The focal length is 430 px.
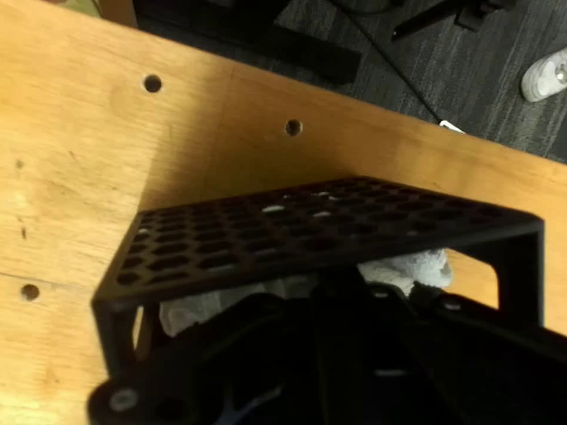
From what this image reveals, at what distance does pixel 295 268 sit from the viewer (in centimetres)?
11.8

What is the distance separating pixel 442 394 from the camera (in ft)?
0.275

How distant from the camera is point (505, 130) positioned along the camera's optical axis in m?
1.273

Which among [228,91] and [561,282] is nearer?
[228,91]

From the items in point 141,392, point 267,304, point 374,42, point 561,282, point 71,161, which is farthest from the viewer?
point 374,42

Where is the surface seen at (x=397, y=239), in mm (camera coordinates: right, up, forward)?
(33, -8, 129)

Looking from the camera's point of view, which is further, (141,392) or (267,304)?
(267,304)

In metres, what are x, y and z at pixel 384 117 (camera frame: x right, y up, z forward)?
(0.058, 0.056, 0.259)

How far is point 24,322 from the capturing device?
9.14 inches

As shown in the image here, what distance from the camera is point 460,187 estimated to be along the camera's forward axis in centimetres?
28.0

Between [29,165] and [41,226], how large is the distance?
33 mm

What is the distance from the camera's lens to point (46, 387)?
0.793ft

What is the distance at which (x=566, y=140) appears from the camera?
4.359ft

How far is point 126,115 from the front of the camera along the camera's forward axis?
0.225m

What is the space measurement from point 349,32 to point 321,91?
95.4 cm

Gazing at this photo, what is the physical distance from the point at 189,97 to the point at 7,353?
0.176m

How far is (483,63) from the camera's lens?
1.217 metres

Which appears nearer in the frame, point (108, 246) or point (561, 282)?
point (108, 246)

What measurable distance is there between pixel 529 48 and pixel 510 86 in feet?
0.361

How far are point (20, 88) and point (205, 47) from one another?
88.2 cm

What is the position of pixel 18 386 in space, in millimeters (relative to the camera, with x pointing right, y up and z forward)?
(-152, -100, 238)

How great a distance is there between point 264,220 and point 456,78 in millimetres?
1193

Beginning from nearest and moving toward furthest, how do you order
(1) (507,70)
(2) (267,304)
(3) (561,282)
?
(2) (267,304) < (3) (561,282) < (1) (507,70)
